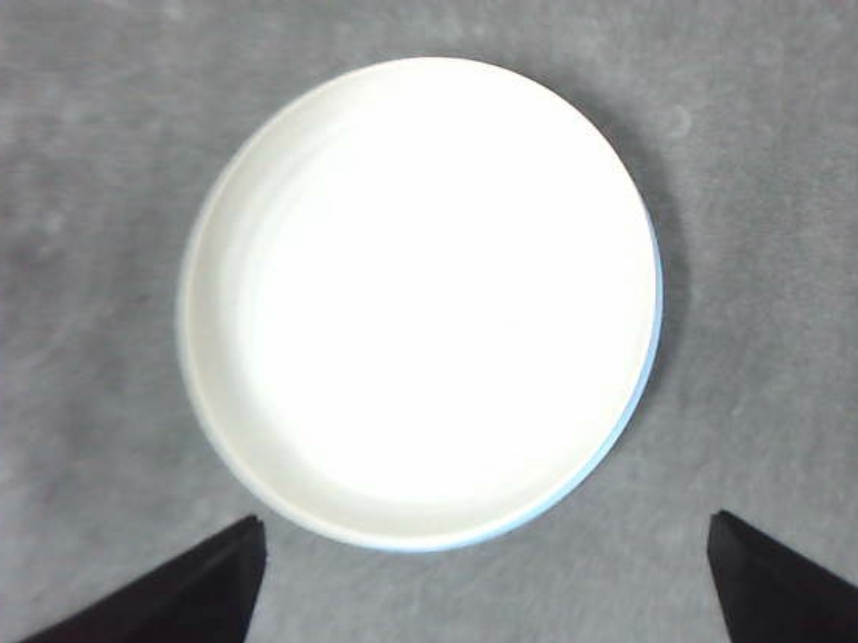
Along the approach direction, how far must the gripper still advance to reach the white plate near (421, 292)?
=> 20.7cm
am I lined up on the white plate to within 1cm
(Y/N)
=> N
